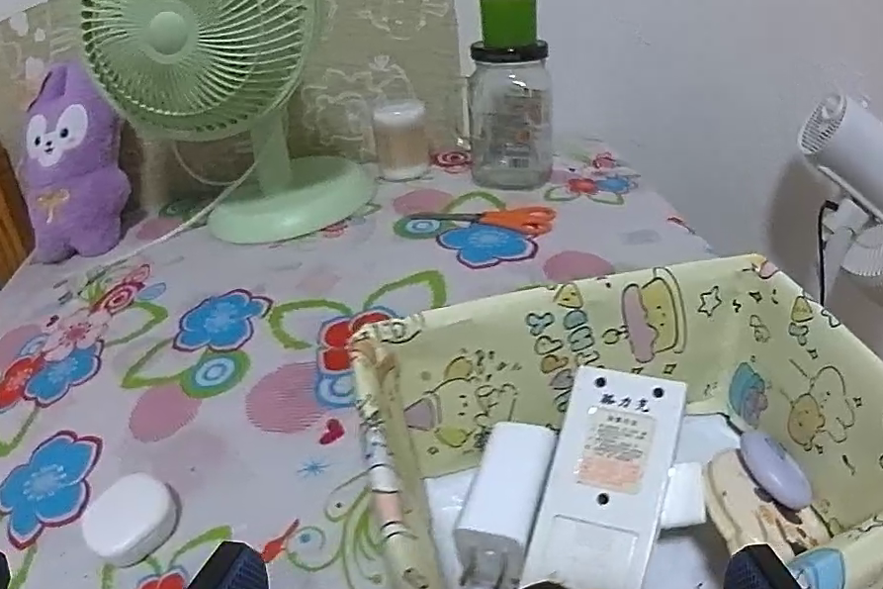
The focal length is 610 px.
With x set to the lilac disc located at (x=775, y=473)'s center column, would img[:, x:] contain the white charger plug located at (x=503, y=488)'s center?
no
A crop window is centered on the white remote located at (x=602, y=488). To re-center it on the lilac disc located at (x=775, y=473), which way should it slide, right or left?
right
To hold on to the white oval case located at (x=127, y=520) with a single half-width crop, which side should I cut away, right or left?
right
